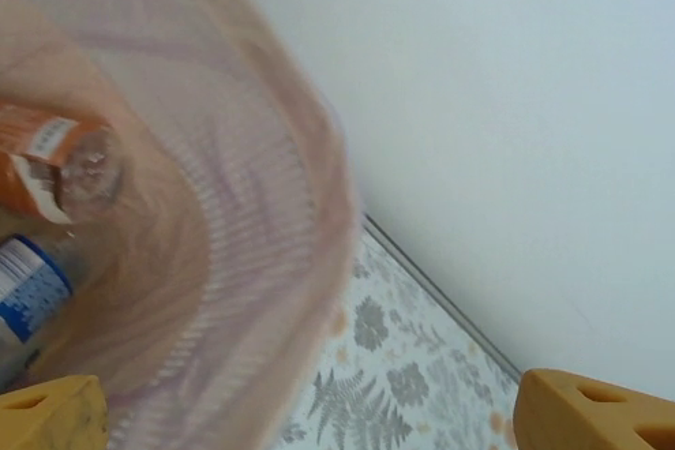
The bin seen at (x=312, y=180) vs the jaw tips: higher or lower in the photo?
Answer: higher
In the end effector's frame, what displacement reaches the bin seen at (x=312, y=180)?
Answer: 0.2cm right, 2.6cm down and 15.9cm forward
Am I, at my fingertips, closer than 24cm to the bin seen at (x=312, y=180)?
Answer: yes
